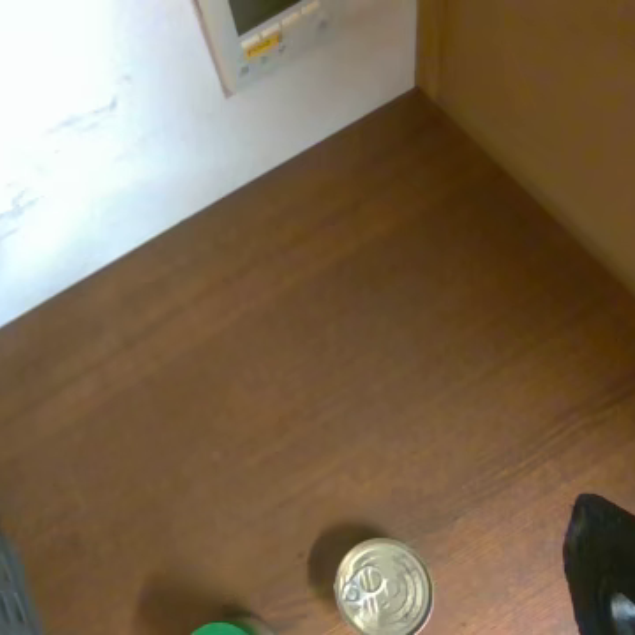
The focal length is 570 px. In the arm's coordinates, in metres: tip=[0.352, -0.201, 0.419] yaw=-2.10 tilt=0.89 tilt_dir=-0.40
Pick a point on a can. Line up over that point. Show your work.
Can: pixel (381, 582)
Going straight down, the gripper lands at: (356, 578)
Offset right in the picture ≈ 0.019 m
Offset up in the picture ≈ -0.003 m
Picture right, in the arm's axes = (cos(yaw), sin(yaw)) = (cos(-2.10), sin(-2.10)) = (-0.505, -0.863)
Picture up, in the arm's axes = (-sin(yaw), cos(yaw)) = (0.863, -0.505)
Move = offset right * picture right + offset up * picture up = 0.019 * (-0.505, -0.863) + (-0.003) * (0.863, -0.505) = (-0.012, -0.015) m
Goal = tip + move = (0.352, -0.201) + (-0.012, -0.015) = (0.340, -0.216) m
Length of the move = sqrt((-0.012)^2 + (-0.015)^2) = 0.019 m
Lined up before the move (within 0.02 m)? 0.019 < 0.02, so yes
